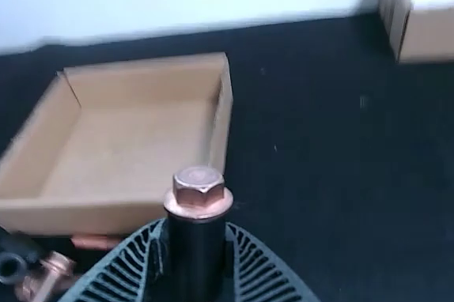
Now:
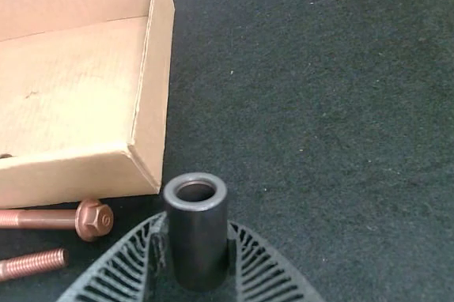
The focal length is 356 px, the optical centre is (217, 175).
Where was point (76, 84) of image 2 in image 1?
[153, 147]
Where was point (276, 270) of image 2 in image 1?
on the gripper
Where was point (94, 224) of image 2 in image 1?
hidden
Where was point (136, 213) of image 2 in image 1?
hidden
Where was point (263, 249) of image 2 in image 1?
on the gripper
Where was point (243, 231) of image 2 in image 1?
on the gripper
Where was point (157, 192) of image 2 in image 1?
hidden
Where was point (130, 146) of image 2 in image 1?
hidden
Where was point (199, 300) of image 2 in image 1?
out of view
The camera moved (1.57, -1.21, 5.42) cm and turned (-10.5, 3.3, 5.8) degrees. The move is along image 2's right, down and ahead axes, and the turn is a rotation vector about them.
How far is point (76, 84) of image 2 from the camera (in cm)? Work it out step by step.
Match in image 1: (153, 147)
Lens distortion: small
Corrected for the turn = (153, 147) rotated by (10.5, -3.3, -5.8) degrees = (123, 87)
Disparity in x = 123 - 76 = 47 px
Pixels from centre = 123 - 217 = -94 px
Depth = (focal length × move right - pixels from centre × move ahead) / disparity = (356 × 1.57 - (-94) × 5.42) / 47 = (558.92 - (-509.48)) / 47 = 1068.4 / 47 = 22.7 cm
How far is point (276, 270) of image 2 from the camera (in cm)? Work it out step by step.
Match in image 1: it moves with the camera, so can't triangulate
Depth by eye ≈ 10.0 cm
